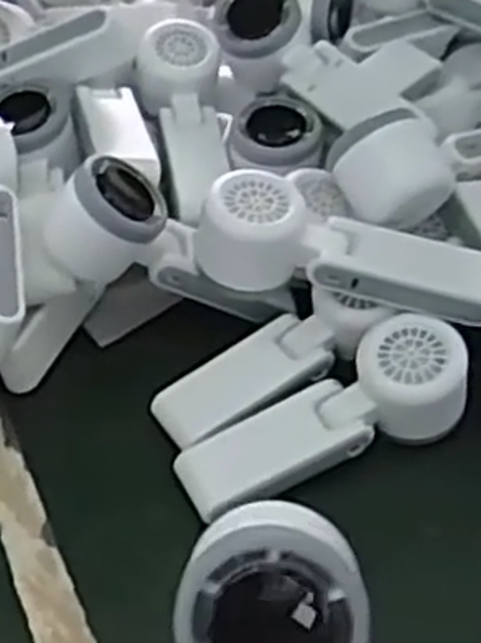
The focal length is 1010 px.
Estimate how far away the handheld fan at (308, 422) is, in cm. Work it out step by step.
Edges: (187, 492), (468, 352)
Real size ≈ 17.3 cm
Size in the image = √((468 − 187)² + (492 − 352)²) = 314 px
Distance from the camera = focal length × real size / size in the image = 1010 × 17.3 / 314 = 55.6 cm
